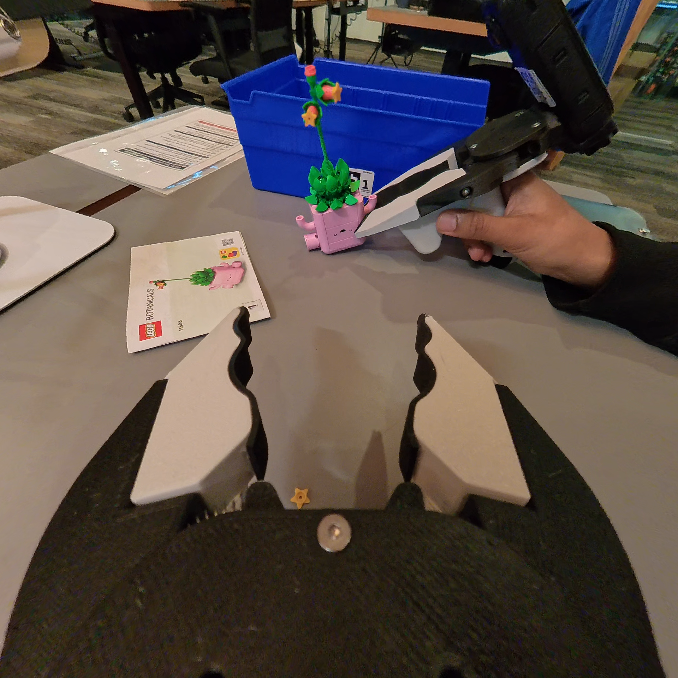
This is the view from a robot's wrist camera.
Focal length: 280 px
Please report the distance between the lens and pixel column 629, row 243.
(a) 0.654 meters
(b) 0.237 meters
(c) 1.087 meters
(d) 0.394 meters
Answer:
b
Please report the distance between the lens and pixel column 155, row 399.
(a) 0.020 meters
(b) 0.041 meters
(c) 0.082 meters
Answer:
c
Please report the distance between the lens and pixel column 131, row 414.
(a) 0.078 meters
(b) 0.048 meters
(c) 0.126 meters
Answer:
a
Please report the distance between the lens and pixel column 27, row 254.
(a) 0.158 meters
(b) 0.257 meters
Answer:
b
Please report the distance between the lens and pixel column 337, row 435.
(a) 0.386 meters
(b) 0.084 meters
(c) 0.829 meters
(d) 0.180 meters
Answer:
d
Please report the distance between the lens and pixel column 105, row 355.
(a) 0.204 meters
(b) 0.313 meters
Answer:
a
